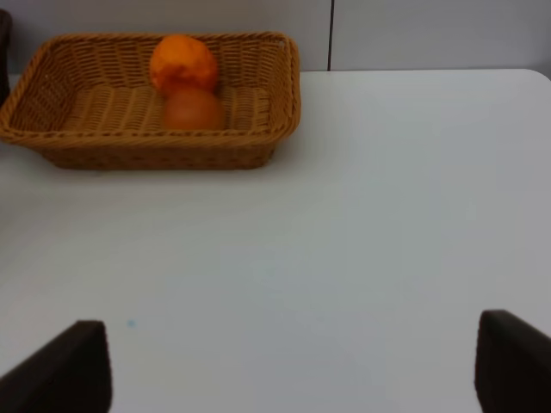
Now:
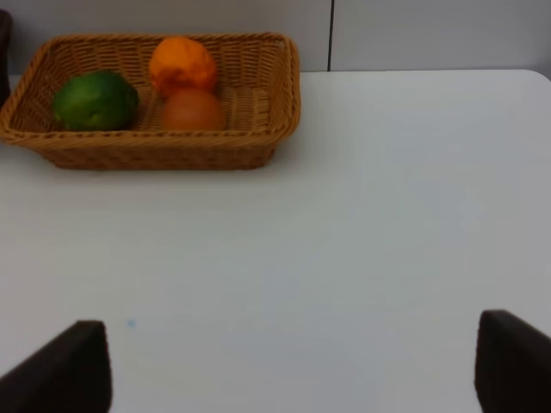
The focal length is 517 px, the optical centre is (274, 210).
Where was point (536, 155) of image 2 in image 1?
[537, 154]
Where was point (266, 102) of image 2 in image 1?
[266, 102]
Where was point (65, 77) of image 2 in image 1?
[65, 76]
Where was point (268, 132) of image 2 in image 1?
[267, 131]
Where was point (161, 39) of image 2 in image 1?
[161, 38]
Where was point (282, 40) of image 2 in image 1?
[282, 40]
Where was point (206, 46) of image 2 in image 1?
[206, 46]
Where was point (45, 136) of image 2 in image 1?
[44, 135]
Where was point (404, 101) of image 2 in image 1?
[404, 100]
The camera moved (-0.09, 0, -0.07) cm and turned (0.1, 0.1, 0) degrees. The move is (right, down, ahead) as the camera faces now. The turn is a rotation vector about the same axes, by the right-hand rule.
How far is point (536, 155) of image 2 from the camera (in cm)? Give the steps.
In image 1: (537, 154)
Lens distortion: small
With the camera's turn undone = (537, 154) rotated by (-0.1, -0.1, 0) degrees = (536, 155)
Disparity in x = 536 - 536 = 0 px, too small to triangulate
Estimated depth ~ 56.0 cm
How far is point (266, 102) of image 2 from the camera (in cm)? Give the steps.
In image 1: (266, 102)
Lens distortion: small
With the camera's turn undone = (266, 102) rotated by (-0.1, -0.1, 0) degrees = (265, 103)
Disparity in x = 265 - 266 = -1 px, too small to triangulate
Estimated depth ~ 61.9 cm
